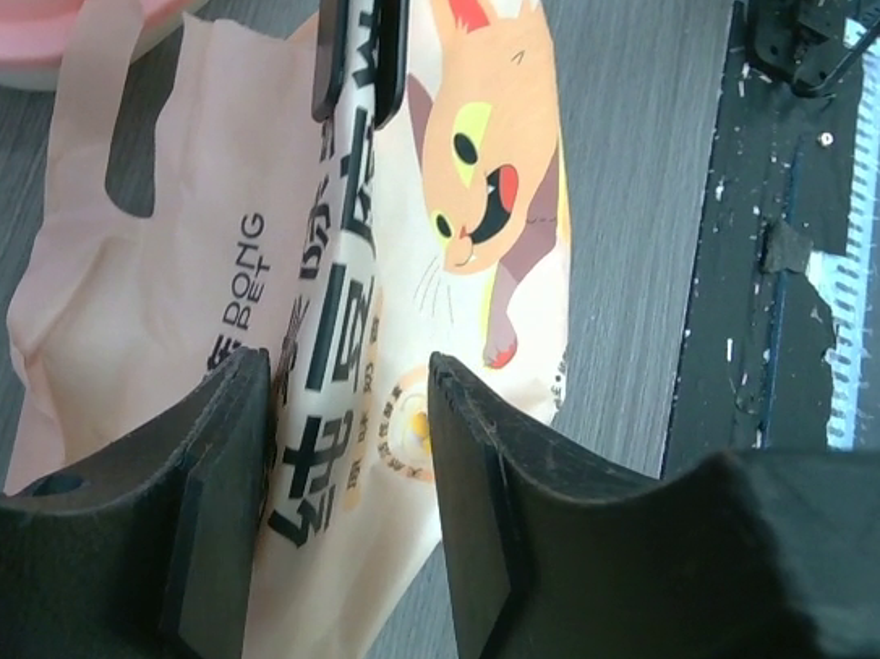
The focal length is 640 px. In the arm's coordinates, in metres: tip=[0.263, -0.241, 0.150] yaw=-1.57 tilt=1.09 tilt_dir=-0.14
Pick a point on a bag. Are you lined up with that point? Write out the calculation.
Bag: pixel (128, 305)
Going straight down, the gripper lands at: (348, 366)
Offset right in the image ~ -0.054 m
Offset up in the image ~ 0.020 m
Image right, in the arm's axes = (cos(yaw), sin(yaw)) = (cos(-1.57), sin(-1.57)) = (0.001, -1.000)
Image up, in the arm's axes = (-sin(yaw), cos(yaw)) = (1.000, 0.001)
Move = offset right * image right + offset up * image up = -0.054 * (0.001, -1.000) + 0.020 * (1.000, 0.001) = (0.020, 0.054) m
New position = tip + move = (0.263, -0.241) + (0.020, 0.054) = (0.283, -0.187) m
Length of the move = sqrt(0.020**2 + 0.054**2) = 0.058 m
Lined up (within 0.02 m)? 0.058 >= 0.02, so no
